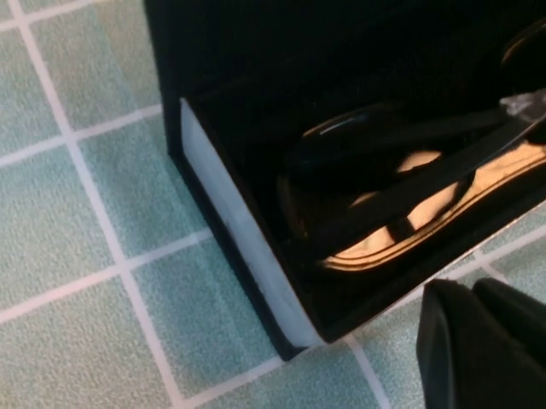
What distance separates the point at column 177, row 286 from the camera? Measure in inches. 5.7 inches
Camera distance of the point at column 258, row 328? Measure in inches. 5.7 inches
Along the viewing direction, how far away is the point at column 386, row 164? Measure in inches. 6.0 inches
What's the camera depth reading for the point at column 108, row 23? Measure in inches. 6.6 inches
